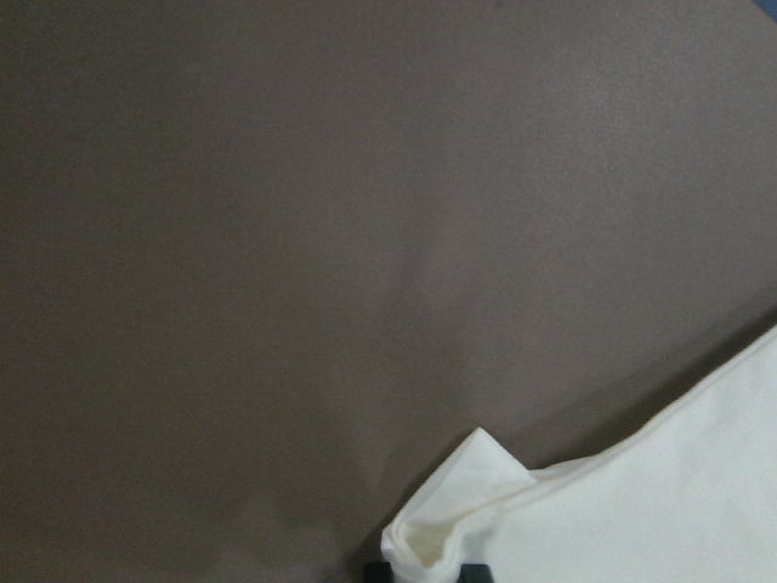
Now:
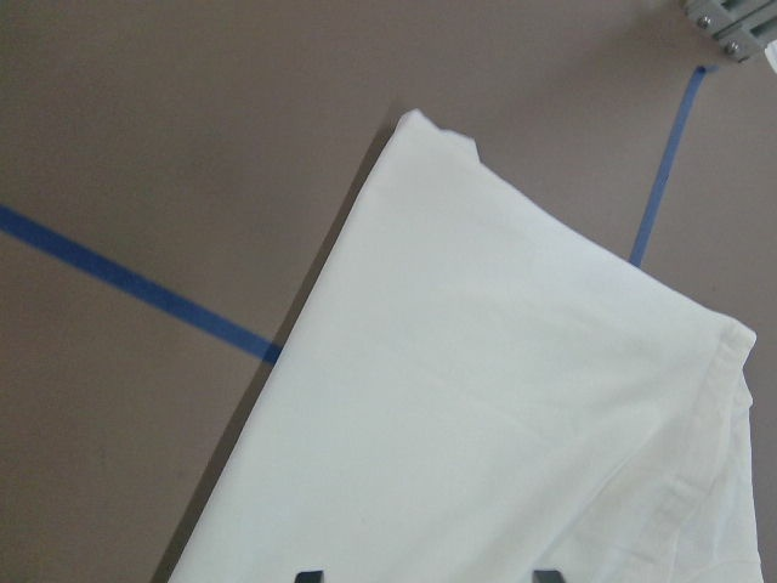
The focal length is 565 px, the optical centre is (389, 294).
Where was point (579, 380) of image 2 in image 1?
out of view
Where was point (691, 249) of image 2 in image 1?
out of view
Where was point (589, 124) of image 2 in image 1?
out of view
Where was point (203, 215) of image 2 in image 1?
out of view
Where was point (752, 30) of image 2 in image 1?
out of view
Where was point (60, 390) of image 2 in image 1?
out of view
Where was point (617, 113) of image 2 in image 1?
out of view
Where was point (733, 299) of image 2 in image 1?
out of view
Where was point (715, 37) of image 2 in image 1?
out of view
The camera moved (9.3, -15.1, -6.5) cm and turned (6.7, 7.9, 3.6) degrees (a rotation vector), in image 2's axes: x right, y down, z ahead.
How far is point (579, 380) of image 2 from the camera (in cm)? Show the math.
Match in image 1: out of view, so can't triangulate
Estimated depth ≈ 34.3 cm
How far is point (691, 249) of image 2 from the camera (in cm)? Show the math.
Match in image 1: out of view, so can't triangulate
Estimated depth ≈ 39.9 cm
